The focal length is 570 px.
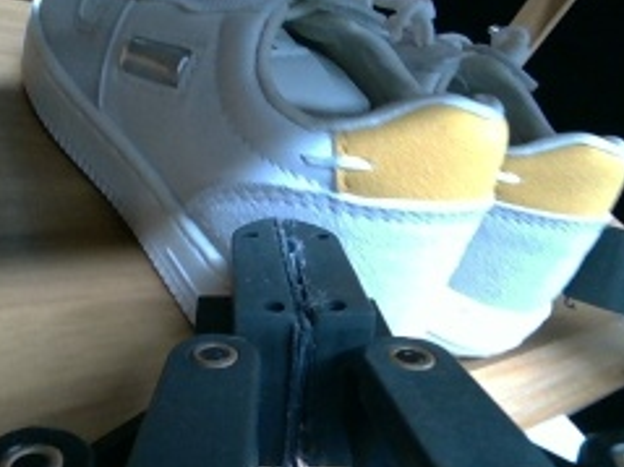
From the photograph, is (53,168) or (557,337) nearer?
(53,168)

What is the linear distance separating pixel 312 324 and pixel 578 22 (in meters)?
1.174

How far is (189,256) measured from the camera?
0.114 metres

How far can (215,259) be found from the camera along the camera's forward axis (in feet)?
0.365

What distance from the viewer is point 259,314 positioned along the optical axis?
0.250 feet

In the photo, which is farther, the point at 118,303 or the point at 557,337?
the point at 557,337

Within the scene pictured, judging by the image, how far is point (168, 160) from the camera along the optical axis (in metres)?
0.126

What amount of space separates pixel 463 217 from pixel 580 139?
4.5 cm

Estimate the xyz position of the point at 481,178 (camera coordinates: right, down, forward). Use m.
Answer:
(0.034, -0.011, 0.120)

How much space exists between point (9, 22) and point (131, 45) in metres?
0.089

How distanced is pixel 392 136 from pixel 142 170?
0.192ft

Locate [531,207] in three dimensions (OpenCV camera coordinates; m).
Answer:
(0.052, -0.006, 0.145)

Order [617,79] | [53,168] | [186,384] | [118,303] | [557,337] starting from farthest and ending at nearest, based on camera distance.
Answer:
[617,79] > [557,337] > [53,168] > [118,303] > [186,384]

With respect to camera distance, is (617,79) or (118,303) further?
(617,79)

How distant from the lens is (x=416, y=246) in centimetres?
10.6

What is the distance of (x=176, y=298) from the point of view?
0.132 meters

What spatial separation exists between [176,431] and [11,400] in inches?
2.26

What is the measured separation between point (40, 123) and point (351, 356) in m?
0.124

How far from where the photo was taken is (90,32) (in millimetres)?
133

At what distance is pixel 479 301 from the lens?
0.515 ft

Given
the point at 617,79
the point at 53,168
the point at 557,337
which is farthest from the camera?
the point at 617,79

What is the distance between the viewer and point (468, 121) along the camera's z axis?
0.114 meters

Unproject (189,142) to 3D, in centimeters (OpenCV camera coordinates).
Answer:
(-2.7, -2.0, 12.0)
